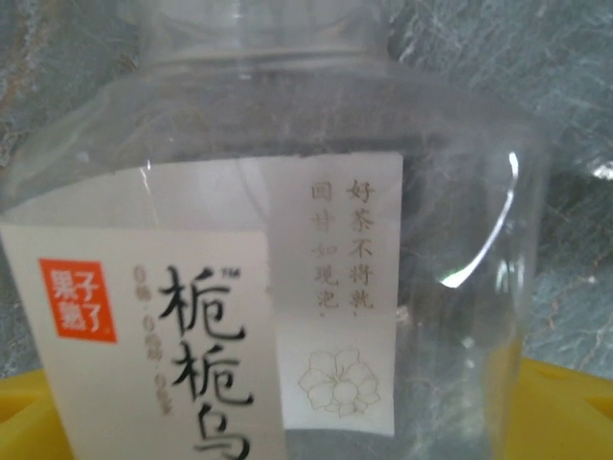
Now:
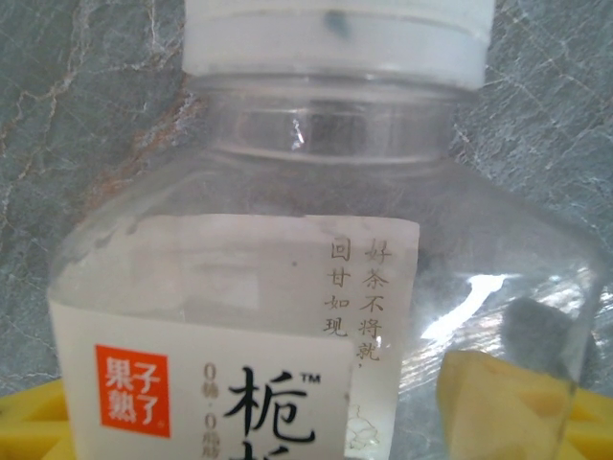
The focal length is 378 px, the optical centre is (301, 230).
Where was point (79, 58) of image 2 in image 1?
out of view
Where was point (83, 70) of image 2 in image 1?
out of view
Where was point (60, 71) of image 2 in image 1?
out of view
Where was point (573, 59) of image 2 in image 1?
out of view
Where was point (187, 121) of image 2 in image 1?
[40, 53]
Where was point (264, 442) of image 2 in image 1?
moved
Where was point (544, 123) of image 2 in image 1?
out of view
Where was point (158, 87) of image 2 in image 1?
out of view
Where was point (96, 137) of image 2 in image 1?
out of view
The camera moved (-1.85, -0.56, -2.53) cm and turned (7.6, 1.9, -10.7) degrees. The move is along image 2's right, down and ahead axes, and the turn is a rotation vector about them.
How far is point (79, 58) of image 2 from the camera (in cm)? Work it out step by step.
Same point in image 1: out of view, so can't triangulate
Depth: about 10.6 cm
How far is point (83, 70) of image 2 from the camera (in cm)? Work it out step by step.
Same point in image 1: out of view, so can't triangulate
Depth: about 10.7 cm
